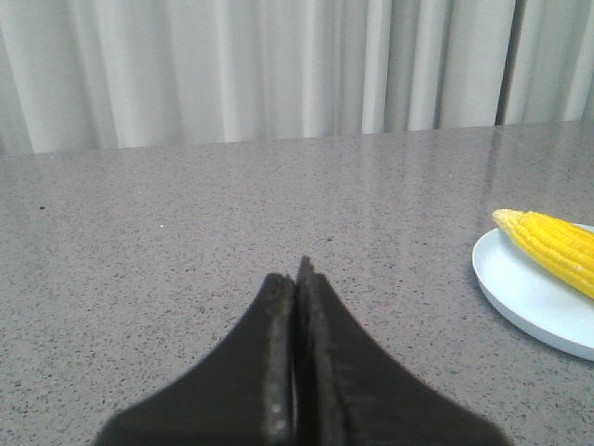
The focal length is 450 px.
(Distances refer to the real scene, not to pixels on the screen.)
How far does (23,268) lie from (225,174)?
0.909ft

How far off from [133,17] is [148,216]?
32.2cm

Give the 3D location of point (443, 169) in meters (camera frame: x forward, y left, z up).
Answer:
(0.639, -0.203, 0.046)

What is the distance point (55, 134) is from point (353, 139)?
1.571 ft

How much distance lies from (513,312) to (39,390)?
34.1 centimetres

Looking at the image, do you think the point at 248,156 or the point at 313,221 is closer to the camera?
the point at 313,221

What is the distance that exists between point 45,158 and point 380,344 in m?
0.615

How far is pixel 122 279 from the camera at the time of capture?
42.4 centimetres

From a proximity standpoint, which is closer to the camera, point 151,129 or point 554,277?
point 554,277

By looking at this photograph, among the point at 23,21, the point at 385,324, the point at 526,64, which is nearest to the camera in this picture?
the point at 385,324

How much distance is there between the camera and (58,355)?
0.341 meters

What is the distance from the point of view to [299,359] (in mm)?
102

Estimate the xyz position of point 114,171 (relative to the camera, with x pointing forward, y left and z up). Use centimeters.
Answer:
(66.2, 26.5, 4.5)

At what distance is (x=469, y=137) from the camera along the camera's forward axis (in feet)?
2.481

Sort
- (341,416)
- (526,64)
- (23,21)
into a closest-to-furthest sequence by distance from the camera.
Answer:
(341,416) < (23,21) < (526,64)

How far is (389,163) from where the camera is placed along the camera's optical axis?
2.172ft

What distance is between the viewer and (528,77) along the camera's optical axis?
2.605ft

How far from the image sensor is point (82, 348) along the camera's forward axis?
346 millimetres

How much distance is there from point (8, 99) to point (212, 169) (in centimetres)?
34.1

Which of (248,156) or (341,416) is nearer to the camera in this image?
(341,416)

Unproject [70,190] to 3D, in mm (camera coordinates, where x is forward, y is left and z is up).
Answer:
(603, 299, 15)

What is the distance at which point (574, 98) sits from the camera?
0.817 meters

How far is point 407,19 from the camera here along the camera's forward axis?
73.3 cm
